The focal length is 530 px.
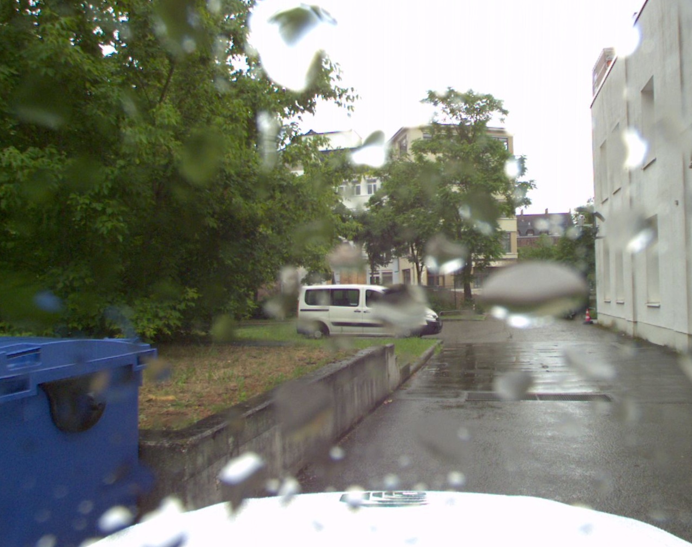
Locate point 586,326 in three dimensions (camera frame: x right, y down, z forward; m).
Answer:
(9.24, 1.99, 19.65)

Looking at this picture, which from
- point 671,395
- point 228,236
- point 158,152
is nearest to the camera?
point 158,152

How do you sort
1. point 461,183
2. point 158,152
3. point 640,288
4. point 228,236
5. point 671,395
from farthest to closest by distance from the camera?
1. point 461,183
2. point 640,288
3. point 228,236
4. point 671,395
5. point 158,152

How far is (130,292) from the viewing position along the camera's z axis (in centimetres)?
736

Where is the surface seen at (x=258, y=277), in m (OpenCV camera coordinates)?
(-1.50, 0.07, 9.35)

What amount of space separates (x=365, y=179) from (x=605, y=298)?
1504 cm

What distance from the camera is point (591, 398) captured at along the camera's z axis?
24.3 feet

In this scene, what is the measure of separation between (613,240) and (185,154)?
16.1 metres

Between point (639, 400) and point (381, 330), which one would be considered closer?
point (639, 400)

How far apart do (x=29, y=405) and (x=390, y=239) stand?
109ft

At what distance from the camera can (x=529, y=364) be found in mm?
10910

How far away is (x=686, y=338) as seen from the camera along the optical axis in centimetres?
1076

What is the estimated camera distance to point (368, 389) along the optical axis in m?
6.92

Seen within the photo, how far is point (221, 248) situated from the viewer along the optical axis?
336 inches

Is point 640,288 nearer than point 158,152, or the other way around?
point 158,152

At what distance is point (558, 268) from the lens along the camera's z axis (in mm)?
70182

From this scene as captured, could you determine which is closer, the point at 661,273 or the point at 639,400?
the point at 639,400

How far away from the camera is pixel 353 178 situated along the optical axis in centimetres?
756

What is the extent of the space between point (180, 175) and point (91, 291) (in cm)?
181

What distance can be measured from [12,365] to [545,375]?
8.96m

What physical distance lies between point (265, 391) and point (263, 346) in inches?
164

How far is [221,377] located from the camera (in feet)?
15.8

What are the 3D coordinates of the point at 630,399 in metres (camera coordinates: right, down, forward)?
(3.97, 1.73, 7.07)
